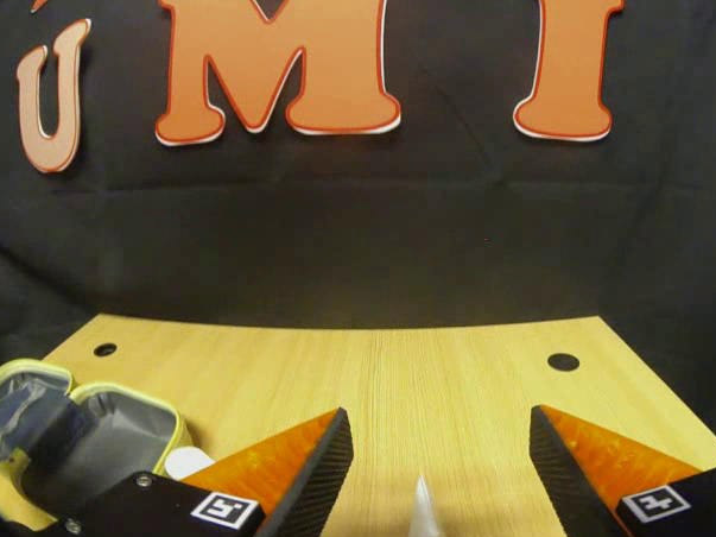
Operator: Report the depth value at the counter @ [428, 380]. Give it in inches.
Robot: 20.8 inches or so.
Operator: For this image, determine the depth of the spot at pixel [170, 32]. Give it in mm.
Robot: About 413 millimetres from the camera.
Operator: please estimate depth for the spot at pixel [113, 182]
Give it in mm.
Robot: I'd say 551 millimetres.
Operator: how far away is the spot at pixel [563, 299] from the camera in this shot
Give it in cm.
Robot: Roughly 61.0 centimetres.
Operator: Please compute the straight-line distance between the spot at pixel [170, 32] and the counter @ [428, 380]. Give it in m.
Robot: It comes to 0.707 metres.
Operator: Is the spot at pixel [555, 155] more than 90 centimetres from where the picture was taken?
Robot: nope
